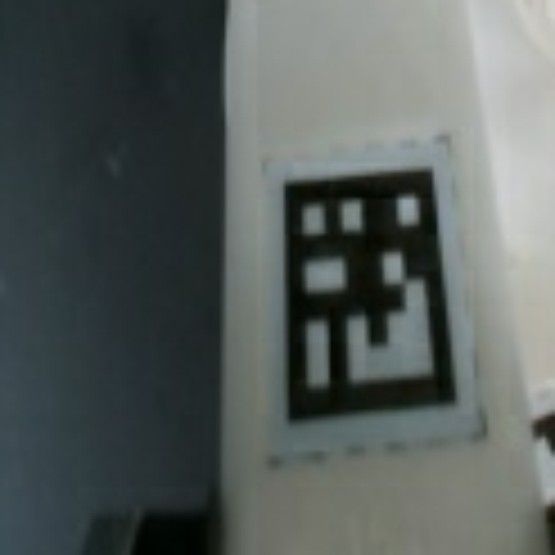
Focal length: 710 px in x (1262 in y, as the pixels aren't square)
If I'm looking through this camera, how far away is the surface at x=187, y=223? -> About 6.4 in.
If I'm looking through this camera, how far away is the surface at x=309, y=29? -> About 3.6 in.
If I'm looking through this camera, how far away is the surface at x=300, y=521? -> About 2.9 in.
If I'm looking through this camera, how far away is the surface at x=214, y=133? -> About 6.3 in.
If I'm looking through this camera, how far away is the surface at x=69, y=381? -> About 6.6 in.
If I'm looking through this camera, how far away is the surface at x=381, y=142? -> About 3.4 in.
